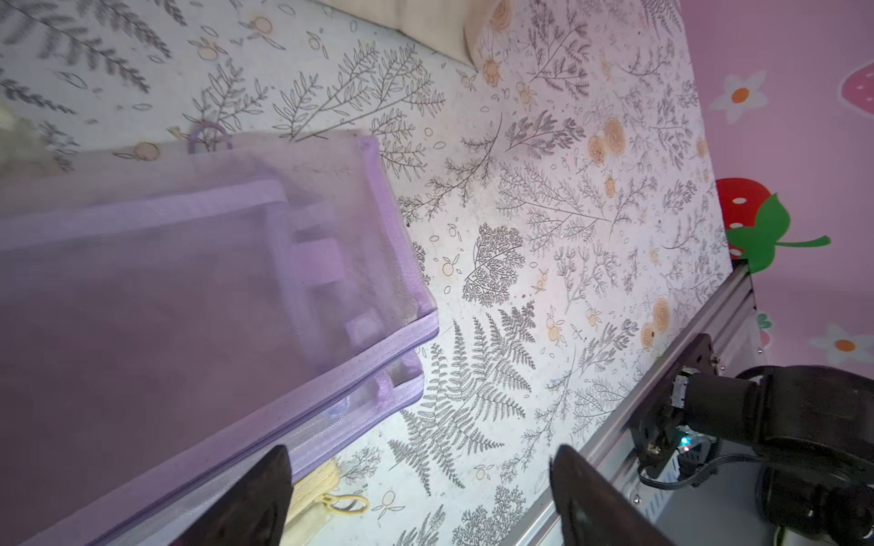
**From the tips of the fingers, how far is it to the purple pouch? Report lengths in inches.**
4.8 in

